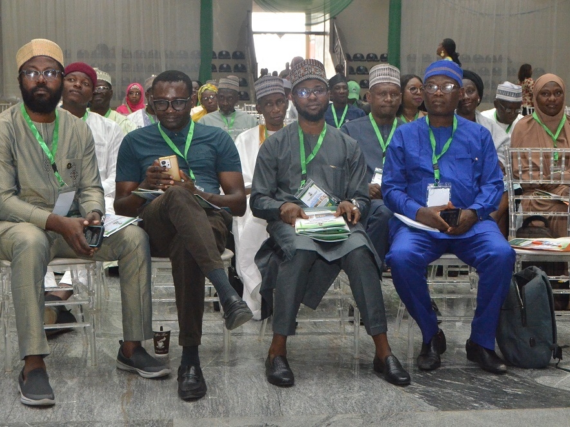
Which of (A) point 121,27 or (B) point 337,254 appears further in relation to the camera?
(A) point 121,27

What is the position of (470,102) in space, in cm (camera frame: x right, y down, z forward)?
(124, -75, 483)

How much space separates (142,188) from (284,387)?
116cm

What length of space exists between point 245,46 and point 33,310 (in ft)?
49.7

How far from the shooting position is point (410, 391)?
3150 mm

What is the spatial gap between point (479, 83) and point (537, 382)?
2.39 m

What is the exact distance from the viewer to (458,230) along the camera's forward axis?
3544 mm

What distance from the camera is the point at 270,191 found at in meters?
3.69

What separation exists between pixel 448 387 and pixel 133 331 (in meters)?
1.45

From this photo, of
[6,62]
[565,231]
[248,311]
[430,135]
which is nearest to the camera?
[248,311]

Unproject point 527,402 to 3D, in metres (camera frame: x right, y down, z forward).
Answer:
(1.02, 0.79, 3.03)

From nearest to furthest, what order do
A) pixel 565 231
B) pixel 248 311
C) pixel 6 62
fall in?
pixel 248 311
pixel 565 231
pixel 6 62

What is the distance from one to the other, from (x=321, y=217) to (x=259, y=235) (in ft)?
2.68

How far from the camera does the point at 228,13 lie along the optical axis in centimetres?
1778

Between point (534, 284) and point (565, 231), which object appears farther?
point (565, 231)

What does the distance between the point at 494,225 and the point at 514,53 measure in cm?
1404

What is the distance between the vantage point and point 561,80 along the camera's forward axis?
4766mm

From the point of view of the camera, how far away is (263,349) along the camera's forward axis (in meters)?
3.73

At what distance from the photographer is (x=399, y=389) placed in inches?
125

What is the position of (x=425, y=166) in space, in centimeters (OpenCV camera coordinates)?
(73, -24, 372)

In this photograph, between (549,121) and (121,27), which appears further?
(121,27)

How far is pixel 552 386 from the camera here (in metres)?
3.23

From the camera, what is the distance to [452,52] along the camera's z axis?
22.9ft
